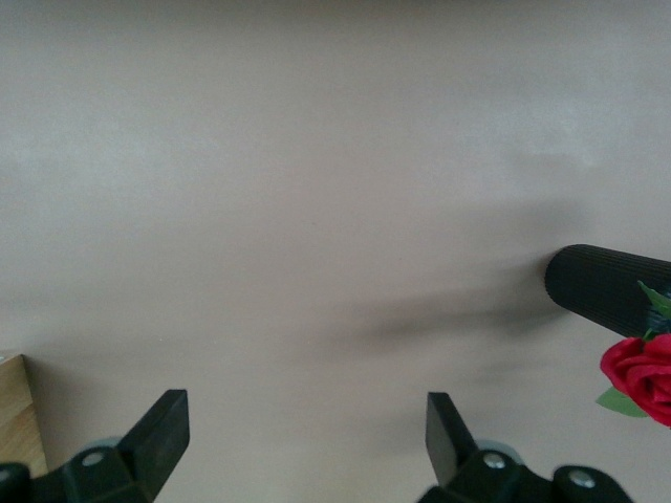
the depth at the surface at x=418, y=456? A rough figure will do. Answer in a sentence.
It's about 614 millimetres away.
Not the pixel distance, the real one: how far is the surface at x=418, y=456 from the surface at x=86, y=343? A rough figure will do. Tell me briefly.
Straight line: 512 millimetres.
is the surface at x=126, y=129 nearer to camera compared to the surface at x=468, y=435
No
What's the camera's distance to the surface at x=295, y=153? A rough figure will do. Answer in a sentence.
The surface at x=295, y=153 sits about 537 millimetres away.
